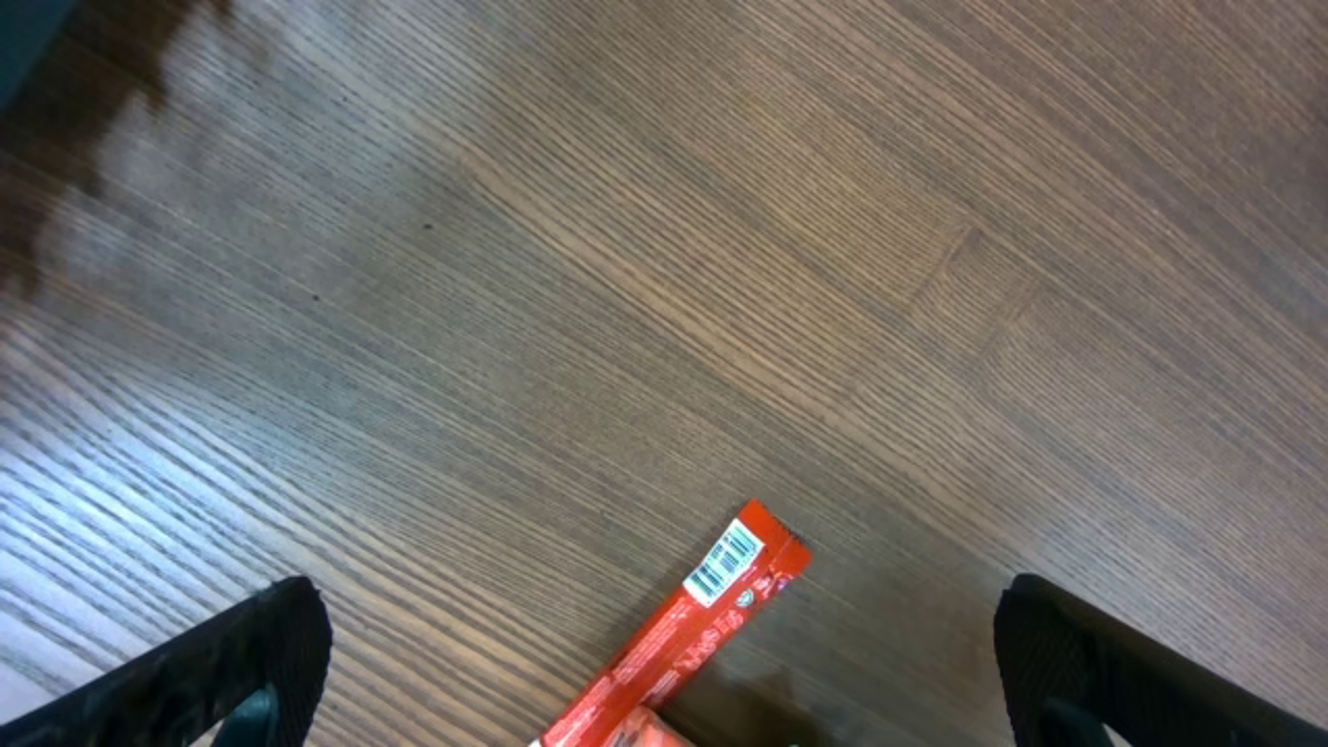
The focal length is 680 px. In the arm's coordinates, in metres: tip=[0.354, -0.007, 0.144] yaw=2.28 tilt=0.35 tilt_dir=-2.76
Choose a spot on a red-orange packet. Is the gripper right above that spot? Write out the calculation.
Red-orange packet: pixel (758, 557)
Spot straight below the gripper: (617, 413)
Offset right in the image ≈ 0.054 m
Offset up in the image ≈ -0.055 m
Image right, in the arm's axes = (cos(yaw), sin(yaw)) = (cos(2.28), sin(2.28)) = (-0.651, 0.759)
Image up, in the arm's axes = (-sin(yaw), cos(yaw)) = (-0.759, -0.651)
Move = offset right * image right + offset up * image up = 0.054 * (-0.651, 0.759) + (-0.055) * (-0.759, -0.651) = (0.007, 0.077) m
Target = tip + move = (0.354, -0.007) + (0.007, 0.077) = (0.361, 0.070) m
Distance to move = sqrt(0.007^2 + 0.077^2) = 0.077 m
Lined up (within 0.02 m)? 0.077 >= 0.02, so no
